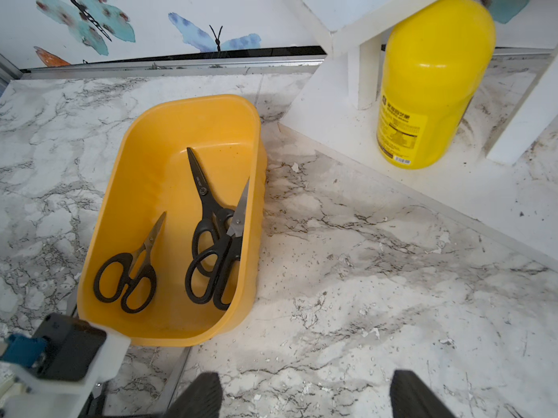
Input: Suppose a robot drags the yellow plastic bottle at 440,45 a little to the right. Relative to the image, is that toward the centre or away from the centre?
Output: away from the centre
Input: Could the gripper sweep through the whole right half of the photo and hit the yellow plastic bottle at 440,45?
Output: yes
